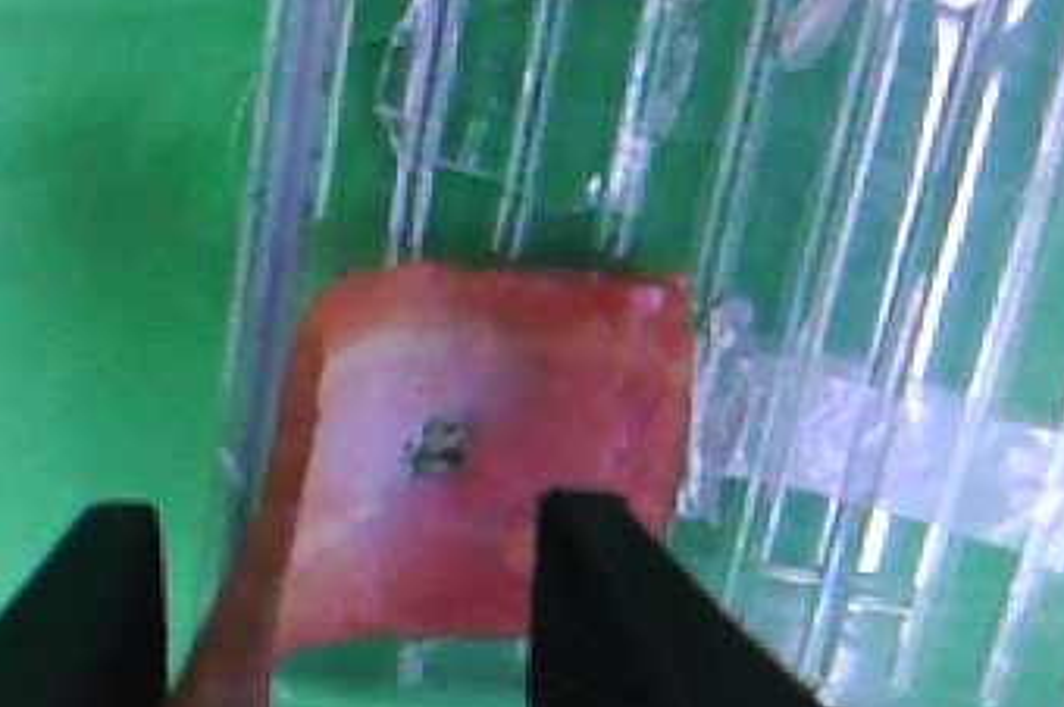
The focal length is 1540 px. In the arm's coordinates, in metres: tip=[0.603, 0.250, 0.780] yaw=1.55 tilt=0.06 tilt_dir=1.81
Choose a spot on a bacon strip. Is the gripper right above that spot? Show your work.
Bacon strip: at (489, 464)
Where the gripper would land: (314, 375)
Error right in the picture ≈ 0.018 m
Error up in the picture ≈ -0.011 m
Picture right, in the arm's axes = (cos(yaw), sin(yaw)) = (cos(1.55), sin(1.55)) = (0.021, 1.000)
Picture up, in the arm's axes = (-sin(yaw), cos(yaw)) = (-1.000, 0.021)
Move = error right * picture right + error up * picture up = 0.018 * (0.021, 1.000) + (-0.011) * (-1.000, 0.021) = (0.011, 0.018) m
Goal = tip + move = (0.603, 0.250) + (0.011, 0.018) = (0.614, 0.268) m
Distance to move = sqrt(0.011^2 + 0.018^2) = 0.021 m
Lined up (within 0.02 m)? 0.021 >= 0.02, so no
